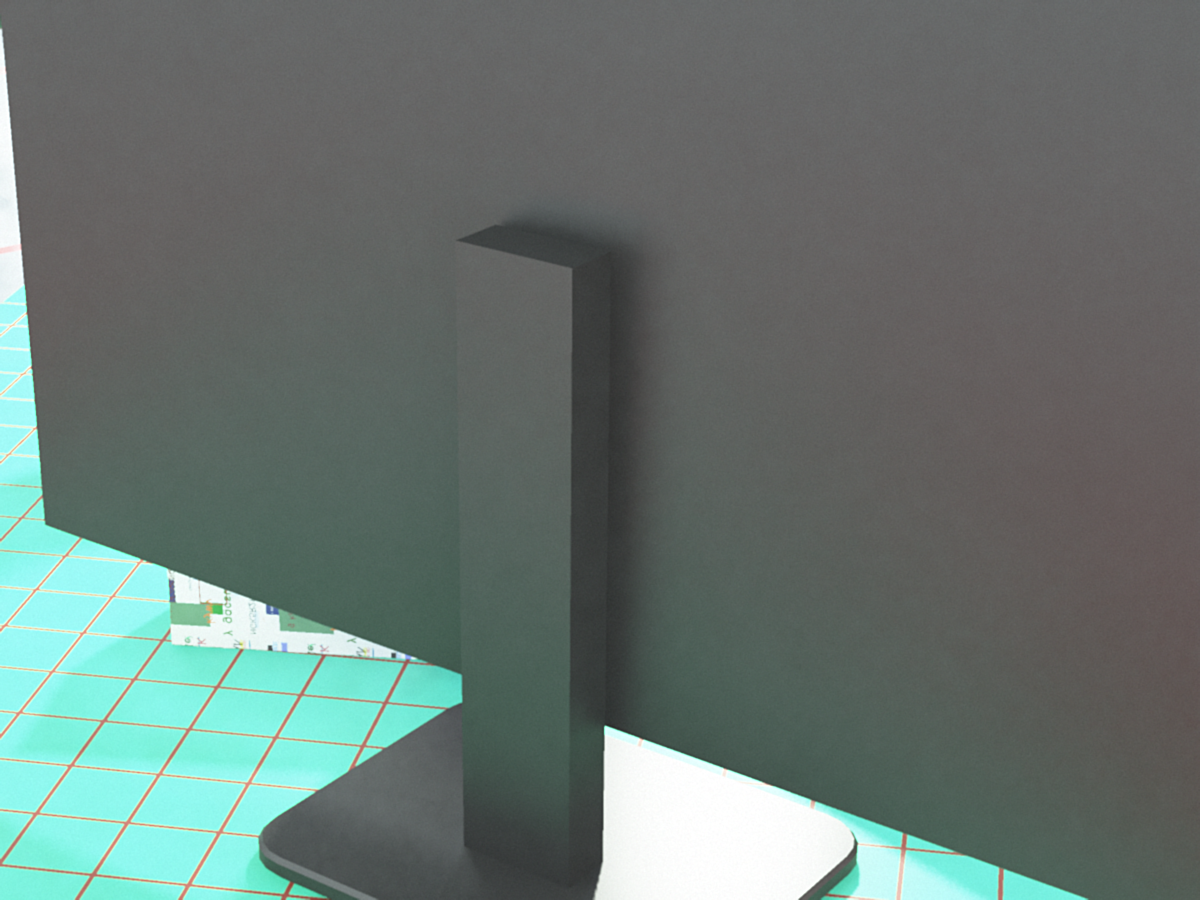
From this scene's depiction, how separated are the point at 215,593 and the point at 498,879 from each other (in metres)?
0.268

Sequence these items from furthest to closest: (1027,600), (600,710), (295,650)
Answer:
(295,650), (600,710), (1027,600)

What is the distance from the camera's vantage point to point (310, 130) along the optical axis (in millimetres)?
989

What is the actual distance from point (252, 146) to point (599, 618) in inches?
9.65

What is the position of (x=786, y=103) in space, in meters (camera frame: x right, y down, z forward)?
(0.065, -0.122, 0.852)

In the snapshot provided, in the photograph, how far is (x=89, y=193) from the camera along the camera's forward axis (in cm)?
108.0

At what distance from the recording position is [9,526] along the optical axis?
134.8cm

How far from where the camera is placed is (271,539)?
1.082 meters

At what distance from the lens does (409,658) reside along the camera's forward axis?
1207mm

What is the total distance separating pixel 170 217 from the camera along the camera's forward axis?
1054mm

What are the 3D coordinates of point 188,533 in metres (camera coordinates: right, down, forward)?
(-0.189, 0.038, 1.114)

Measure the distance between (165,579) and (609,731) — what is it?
0.930 feet

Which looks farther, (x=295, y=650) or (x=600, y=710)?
(x=295, y=650)

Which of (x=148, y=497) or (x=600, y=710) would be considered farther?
(x=148, y=497)

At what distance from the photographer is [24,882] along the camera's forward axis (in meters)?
1.021

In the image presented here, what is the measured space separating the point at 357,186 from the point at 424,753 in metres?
0.273

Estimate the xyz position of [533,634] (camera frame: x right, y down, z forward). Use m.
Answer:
(-0.027, 0.074, 0.969)

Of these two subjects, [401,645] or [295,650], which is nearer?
[401,645]

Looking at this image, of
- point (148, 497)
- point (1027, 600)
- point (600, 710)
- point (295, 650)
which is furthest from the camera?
point (295, 650)

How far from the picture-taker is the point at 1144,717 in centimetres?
84.6

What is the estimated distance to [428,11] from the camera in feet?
3.063

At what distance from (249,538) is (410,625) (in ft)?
0.309

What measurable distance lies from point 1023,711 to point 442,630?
273 millimetres
